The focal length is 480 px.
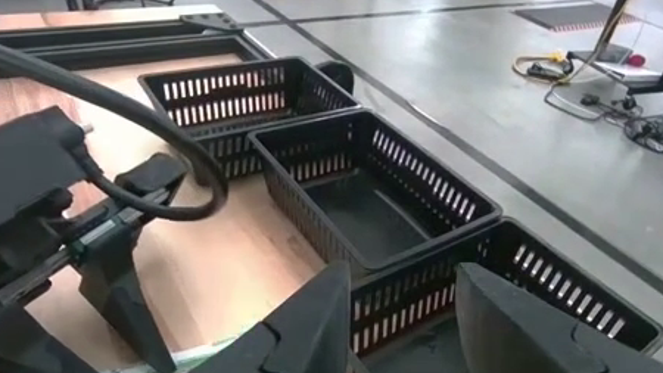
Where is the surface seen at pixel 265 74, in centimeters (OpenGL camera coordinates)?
(-6.1, 10.6, -46.4)

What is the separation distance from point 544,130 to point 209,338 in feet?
7.897

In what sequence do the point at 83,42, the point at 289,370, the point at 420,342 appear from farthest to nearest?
1. the point at 83,42
2. the point at 420,342
3. the point at 289,370

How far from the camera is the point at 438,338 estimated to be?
28.5cm

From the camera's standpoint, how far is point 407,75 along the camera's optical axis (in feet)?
9.012

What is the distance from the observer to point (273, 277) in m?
0.314

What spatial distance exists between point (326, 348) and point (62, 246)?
8.27 inches

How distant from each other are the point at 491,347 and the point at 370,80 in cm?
263.5

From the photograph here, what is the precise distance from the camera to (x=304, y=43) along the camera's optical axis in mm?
2984

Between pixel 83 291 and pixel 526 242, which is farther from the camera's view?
pixel 526 242

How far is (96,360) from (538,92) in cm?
290.3

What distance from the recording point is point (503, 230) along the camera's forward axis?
0.304 m

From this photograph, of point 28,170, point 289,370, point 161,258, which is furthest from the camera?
point 161,258

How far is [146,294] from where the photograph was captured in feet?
0.962

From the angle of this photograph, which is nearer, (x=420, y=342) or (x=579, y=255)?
(x=420, y=342)

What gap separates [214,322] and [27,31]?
44.3cm

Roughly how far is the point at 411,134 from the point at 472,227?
6.338ft

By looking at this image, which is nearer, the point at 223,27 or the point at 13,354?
the point at 13,354

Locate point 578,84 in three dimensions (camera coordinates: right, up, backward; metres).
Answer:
(1.546, 0.636, -2.916)

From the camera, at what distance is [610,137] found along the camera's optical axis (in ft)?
7.705

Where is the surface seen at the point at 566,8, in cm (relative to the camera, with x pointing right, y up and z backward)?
(214.5, 162.4, -426.5)

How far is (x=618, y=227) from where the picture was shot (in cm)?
173.0

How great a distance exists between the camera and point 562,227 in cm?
170.1
